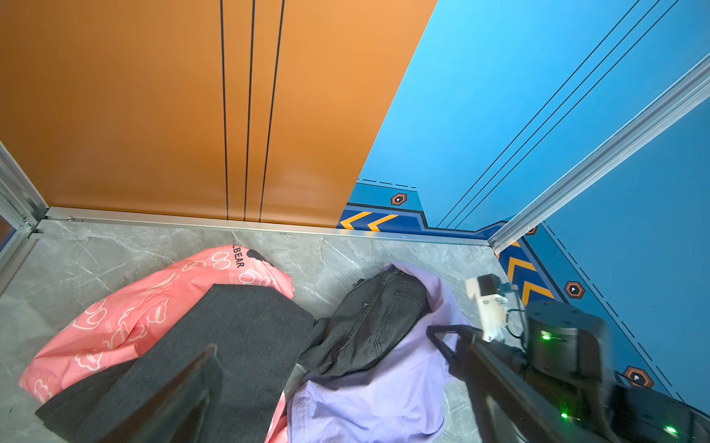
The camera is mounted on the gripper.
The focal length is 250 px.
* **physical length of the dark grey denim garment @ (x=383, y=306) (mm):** 261
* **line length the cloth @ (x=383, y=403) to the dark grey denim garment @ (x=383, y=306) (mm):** 149
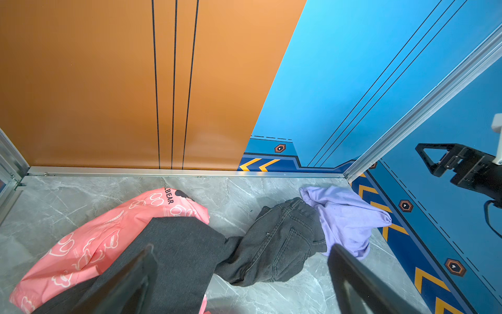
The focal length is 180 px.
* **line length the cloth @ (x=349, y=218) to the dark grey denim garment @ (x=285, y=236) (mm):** 332
